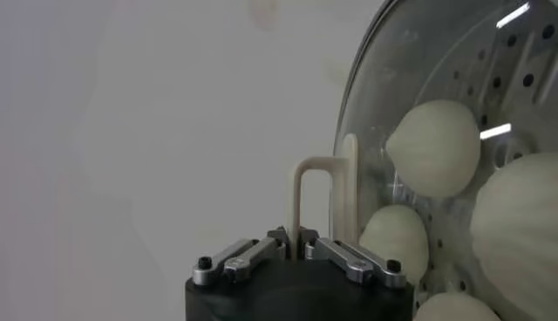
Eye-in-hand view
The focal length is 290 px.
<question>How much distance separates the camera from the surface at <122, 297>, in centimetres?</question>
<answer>46.0 centimetres</answer>
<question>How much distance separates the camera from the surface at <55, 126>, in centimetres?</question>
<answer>52.4 centimetres</answer>
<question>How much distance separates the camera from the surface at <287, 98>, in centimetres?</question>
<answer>58.0 centimetres</answer>
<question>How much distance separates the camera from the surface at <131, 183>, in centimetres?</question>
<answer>51.4 centimetres</answer>
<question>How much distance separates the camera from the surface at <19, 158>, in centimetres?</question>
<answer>50.1 centimetres</answer>
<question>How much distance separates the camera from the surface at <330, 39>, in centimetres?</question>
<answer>62.6 centimetres</answer>
